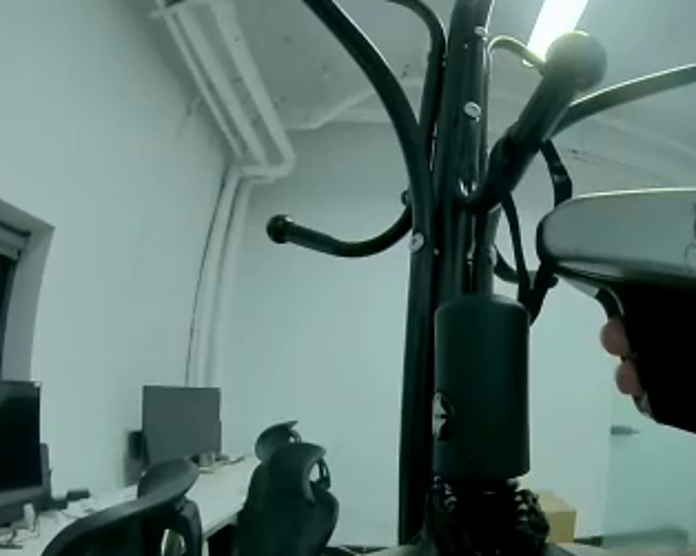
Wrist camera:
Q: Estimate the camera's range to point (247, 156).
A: Approx. 2.62 m
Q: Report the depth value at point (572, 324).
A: Approx. 2.15 m
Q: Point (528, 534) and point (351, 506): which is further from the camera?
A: Point (351, 506)
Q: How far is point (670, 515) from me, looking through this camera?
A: Approx. 1.29 m
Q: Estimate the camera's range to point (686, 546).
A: Approx. 1.08 m
